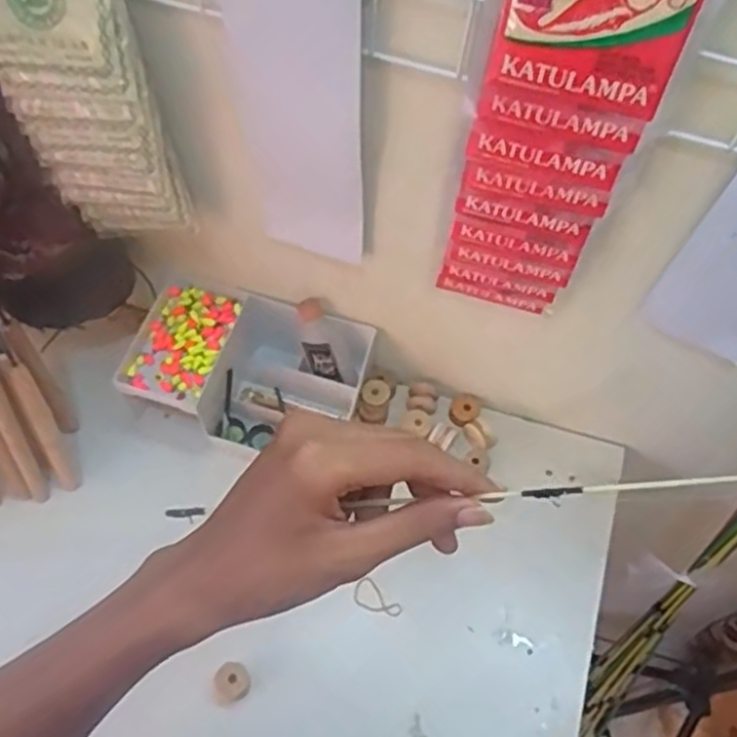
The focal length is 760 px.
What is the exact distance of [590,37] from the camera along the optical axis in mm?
416

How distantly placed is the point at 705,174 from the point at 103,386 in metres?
0.644

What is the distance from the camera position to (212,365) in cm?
77.2

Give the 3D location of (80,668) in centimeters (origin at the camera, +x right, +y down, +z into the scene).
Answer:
(-12.9, 13.4, 33.9)

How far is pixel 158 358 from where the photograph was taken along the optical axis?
77.8 centimetres

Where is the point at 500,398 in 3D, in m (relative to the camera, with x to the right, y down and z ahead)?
(0.147, 0.033, 0.843)

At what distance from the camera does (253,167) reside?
2.122 ft

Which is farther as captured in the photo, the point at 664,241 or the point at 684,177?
the point at 664,241

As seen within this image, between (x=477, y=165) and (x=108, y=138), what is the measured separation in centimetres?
27.2

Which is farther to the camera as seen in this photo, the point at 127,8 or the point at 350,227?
the point at 350,227

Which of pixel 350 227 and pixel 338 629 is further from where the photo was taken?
pixel 338 629

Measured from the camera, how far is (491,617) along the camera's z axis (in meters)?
0.748

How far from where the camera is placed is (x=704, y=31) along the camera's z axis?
0.409m

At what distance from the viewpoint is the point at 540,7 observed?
1.353 ft

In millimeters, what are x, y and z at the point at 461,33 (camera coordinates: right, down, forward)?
(57, -203, 464)

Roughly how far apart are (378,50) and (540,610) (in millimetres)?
540

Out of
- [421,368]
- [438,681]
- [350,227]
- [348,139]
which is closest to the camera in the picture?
[348,139]

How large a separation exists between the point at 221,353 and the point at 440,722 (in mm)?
414

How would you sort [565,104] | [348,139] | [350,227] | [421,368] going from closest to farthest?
[565,104]
[348,139]
[350,227]
[421,368]

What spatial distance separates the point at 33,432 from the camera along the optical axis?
71.4 cm

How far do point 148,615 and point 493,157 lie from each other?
0.352 metres

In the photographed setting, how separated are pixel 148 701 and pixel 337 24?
0.600 metres

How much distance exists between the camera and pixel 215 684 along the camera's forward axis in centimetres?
69.2
